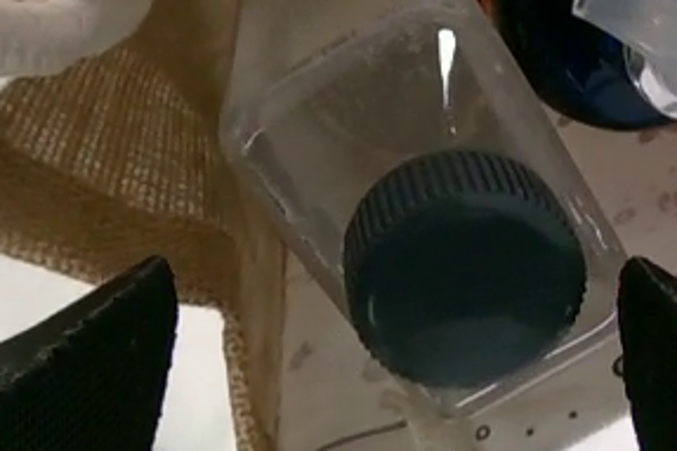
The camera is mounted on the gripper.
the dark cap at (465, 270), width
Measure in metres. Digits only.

0.034

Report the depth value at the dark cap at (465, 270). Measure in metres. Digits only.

0.132

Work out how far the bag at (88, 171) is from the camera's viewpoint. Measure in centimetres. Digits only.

17.8

